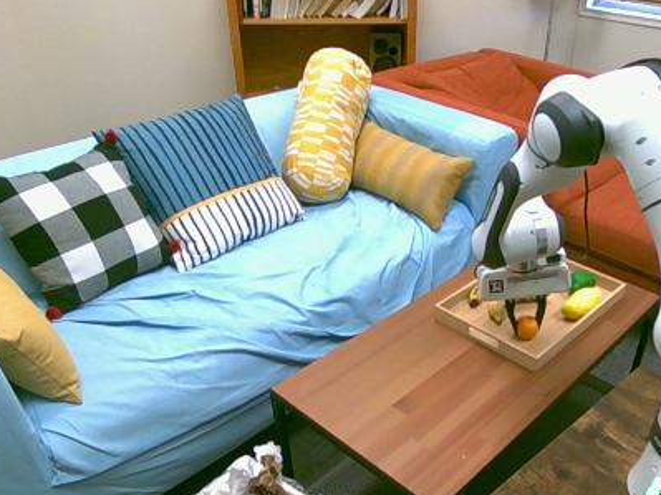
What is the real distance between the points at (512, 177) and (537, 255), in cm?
20.1
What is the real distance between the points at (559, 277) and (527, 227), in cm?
21.6
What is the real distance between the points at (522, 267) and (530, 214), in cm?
14.5
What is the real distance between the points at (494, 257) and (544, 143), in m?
0.250
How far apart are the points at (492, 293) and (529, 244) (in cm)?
21.5
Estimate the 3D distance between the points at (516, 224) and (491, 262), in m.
0.101
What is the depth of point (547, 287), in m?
1.420
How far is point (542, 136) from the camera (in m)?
1.066
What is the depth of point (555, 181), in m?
1.083
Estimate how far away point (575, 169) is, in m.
1.061
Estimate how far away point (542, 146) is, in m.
1.058
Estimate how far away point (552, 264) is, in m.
1.378
